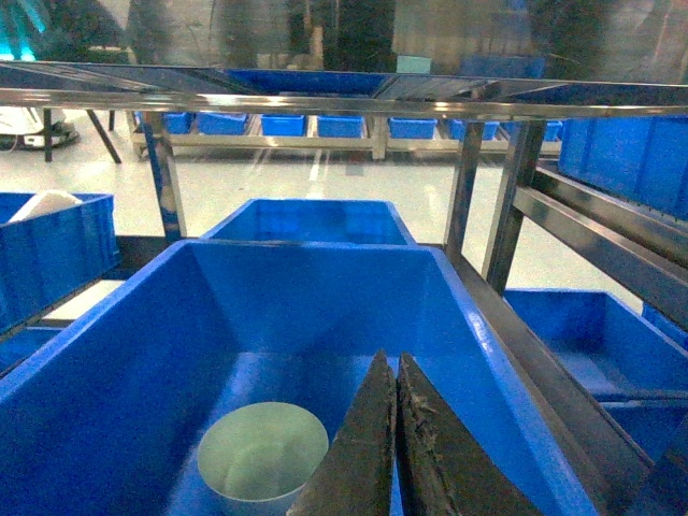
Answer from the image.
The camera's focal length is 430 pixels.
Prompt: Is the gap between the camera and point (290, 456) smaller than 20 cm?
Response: no

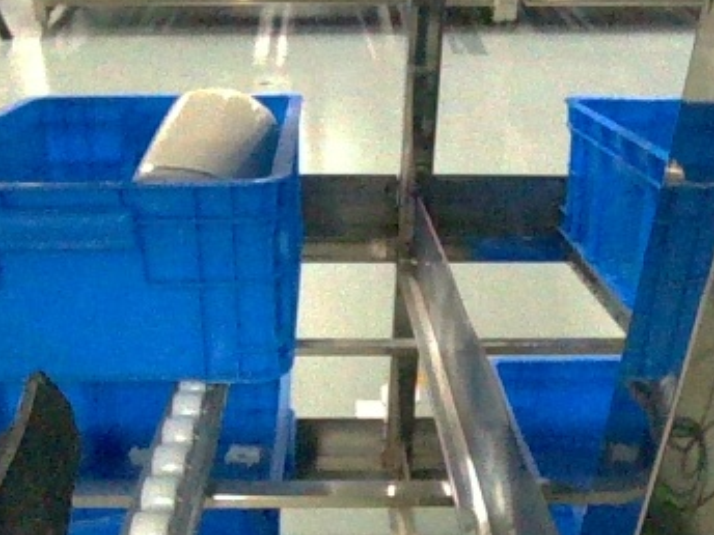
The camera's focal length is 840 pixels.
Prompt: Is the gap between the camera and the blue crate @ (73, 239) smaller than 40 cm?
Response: no

